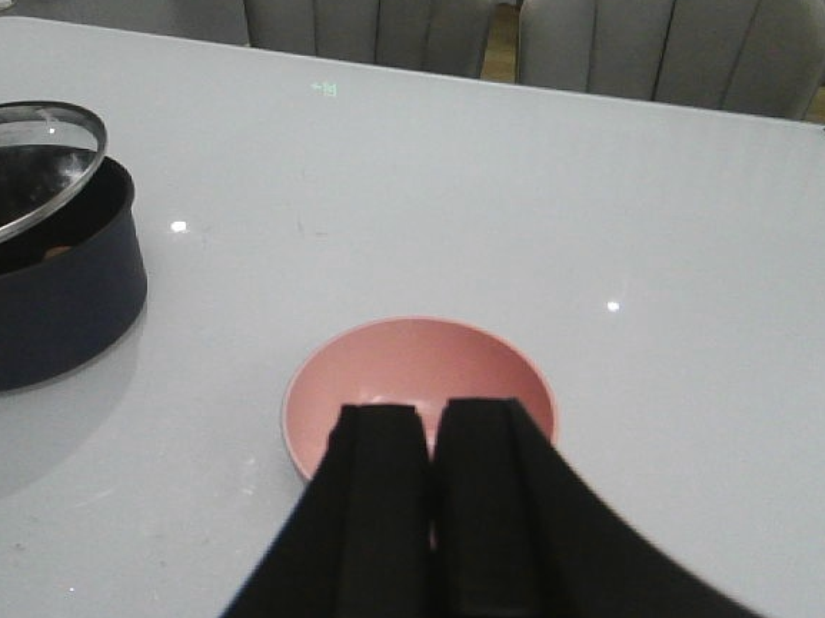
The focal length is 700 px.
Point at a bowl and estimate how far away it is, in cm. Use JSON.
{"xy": [421, 364], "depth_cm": 40.4}
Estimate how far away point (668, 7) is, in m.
1.174
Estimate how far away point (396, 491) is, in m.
0.087
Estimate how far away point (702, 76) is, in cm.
116.9
